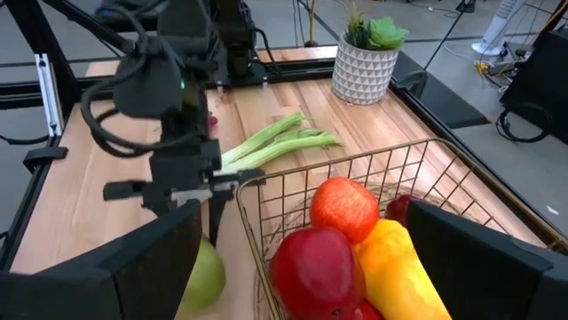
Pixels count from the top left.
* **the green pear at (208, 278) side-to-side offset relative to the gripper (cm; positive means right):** -9
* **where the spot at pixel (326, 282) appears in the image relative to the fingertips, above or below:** below
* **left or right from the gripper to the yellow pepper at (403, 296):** right
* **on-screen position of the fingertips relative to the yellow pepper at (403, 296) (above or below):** above
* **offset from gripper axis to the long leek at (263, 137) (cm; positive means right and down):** (-4, 8)
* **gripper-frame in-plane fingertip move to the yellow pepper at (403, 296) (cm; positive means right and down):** (9, 13)
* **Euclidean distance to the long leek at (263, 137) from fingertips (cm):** 41
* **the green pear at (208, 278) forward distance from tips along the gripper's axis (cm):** 14
